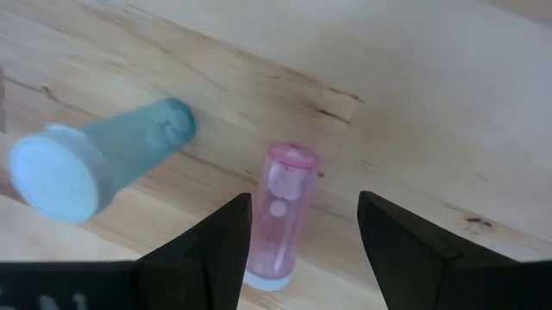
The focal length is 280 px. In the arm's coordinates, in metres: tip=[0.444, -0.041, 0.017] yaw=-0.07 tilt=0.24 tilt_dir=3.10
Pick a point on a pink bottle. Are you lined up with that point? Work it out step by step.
Pink bottle: pixel (283, 211)
Going straight down, the gripper lands at: (311, 193)
Error right in the picture ≈ -0.010 m
Error up in the picture ≈ -0.008 m
Picture right, in the arm's axes = (cos(yaw), sin(yaw)) = (cos(-0.07), sin(-0.07)) = (0.998, -0.070)
Picture up, in the arm's axes = (-sin(yaw), cos(yaw)) = (0.070, 0.998)
Move = error right × picture right + error up × picture up = -0.010 × (0.998, -0.070) + (-0.008) × (0.070, 0.998) = (-0.011, -0.007) m
Target = tip + move = (0.444, -0.041) + (-0.011, -0.007) = (0.433, -0.048) m
Length of the move = √((-0.011)² + (-0.007)²) = 0.013 m
Lined up (within 0.02 m)? 0.013 < 0.02, so yes
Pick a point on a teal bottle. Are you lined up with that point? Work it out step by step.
Teal bottle: pixel (95, 164)
Going straight down, the gripper lands at: (311, 193)
Error right in the picture ≈ -0.046 m
Error up in the picture ≈ 0.031 m
Picture right, in the arm's axes = (cos(yaw), sin(yaw)) = (cos(-0.07), sin(-0.07)) = (0.998, -0.070)
Picture up, in the arm's axes = (-sin(yaw), cos(yaw)) = (0.070, 0.998)
Move = error right × picture right + error up × picture up = -0.046 × (0.998, -0.070) + 0.031 × (0.070, 0.998) = (-0.044, 0.034) m
Target = tip + move = (0.444, -0.041) + (-0.044, 0.034) = (0.400, -0.007) m
Length of the move = √((-0.044)² + 0.034²) = 0.056 m
Lined up (within 0.02 m)? 0.056 ≥ 0.02, so no
